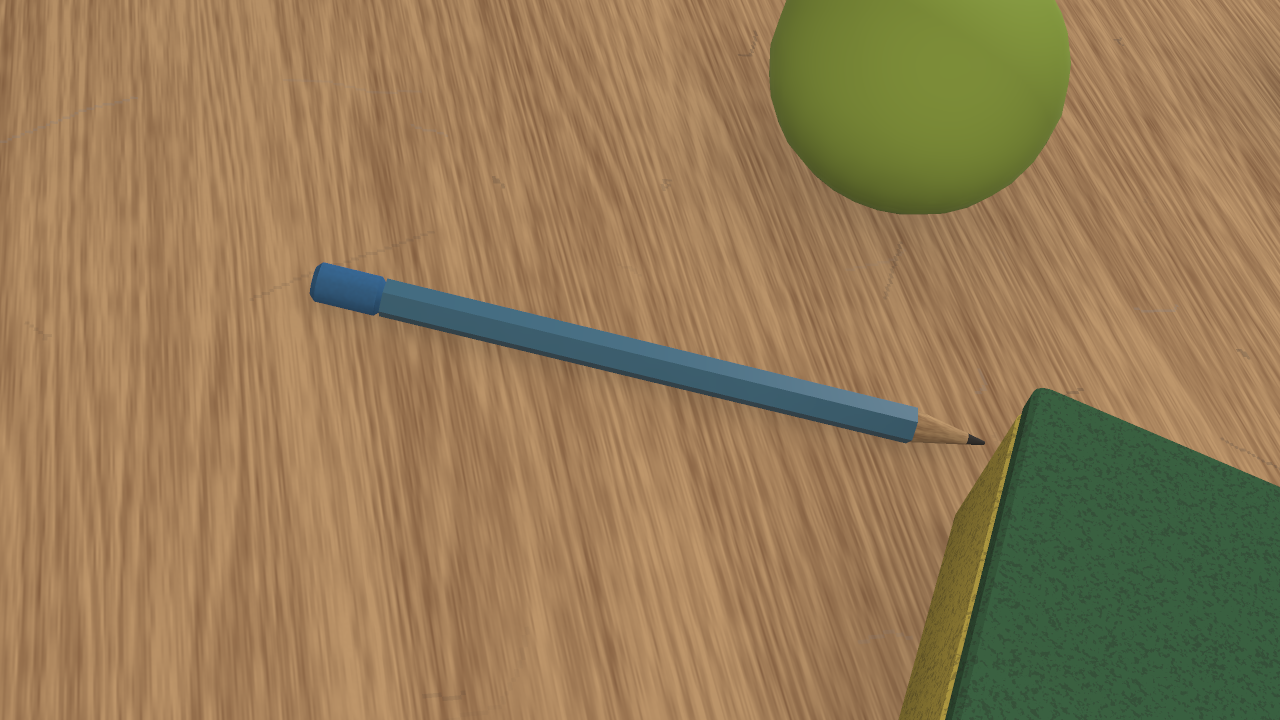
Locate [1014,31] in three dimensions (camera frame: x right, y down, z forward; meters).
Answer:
(0.076, -0.067, 0.309)

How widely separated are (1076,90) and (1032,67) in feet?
0.320

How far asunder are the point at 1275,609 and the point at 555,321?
5.36 inches

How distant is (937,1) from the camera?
30.7 cm

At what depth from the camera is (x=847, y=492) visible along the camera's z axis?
0.291 m

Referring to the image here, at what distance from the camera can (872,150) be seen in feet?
1.038

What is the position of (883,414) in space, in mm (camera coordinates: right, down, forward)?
(47, 11, 297)

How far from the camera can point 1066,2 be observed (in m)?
0.431

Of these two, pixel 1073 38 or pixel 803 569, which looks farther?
pixel 1073 38

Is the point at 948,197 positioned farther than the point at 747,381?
Yes

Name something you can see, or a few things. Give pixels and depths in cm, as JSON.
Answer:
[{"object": "pencil", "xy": [628, 356], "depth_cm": 29.3}]

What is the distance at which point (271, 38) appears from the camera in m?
0.342

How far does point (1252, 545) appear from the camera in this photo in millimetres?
251

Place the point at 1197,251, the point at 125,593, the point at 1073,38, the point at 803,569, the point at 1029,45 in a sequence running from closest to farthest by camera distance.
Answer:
the point at 125,593 → the point at 803,569 → the point at 1029,45 → the point at 1197,251 → the point at 1073,38

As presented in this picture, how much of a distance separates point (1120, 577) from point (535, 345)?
4.52 inches

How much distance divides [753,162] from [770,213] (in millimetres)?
17

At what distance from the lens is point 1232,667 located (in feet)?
0.763

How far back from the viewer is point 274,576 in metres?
0.251
